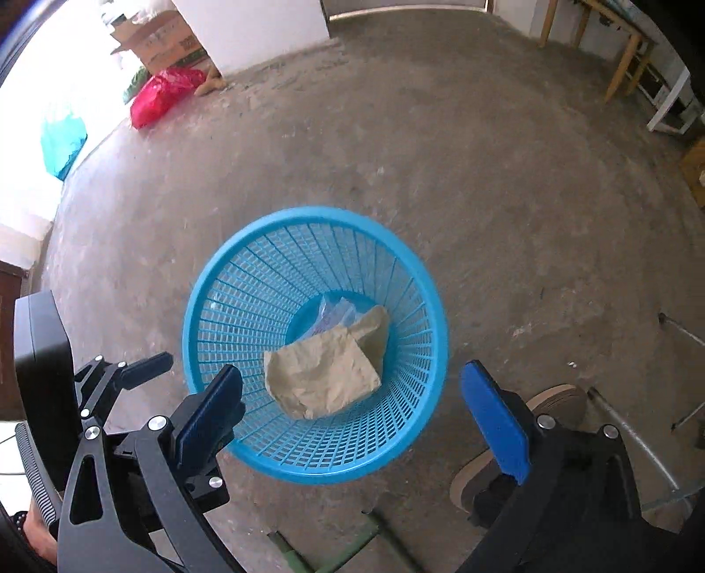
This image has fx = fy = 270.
**Question:** Please tell me the depth of the spot at pixel 145,221 as seen from the camera. Roughly is fine.
**Answer:** 0.61m

**Question:** Tell me the distance from the viewpoint to the spot at pixel 314,86. Roughly is fine.
**Answer:** 0.60m

**Question:** What is the distance between the camera and the spot at pixel 535,182? Roughly is fine.
**Answer:** 0.45m

**Question:** What distance separates the spot at pixel 338,443 from the camera? Roughly is fine.
**Answer:** 0.26m

**Question:** is the camera less than 0.7m away from the spot at pixel 346,354
(Y/N)
**Answer:** Y

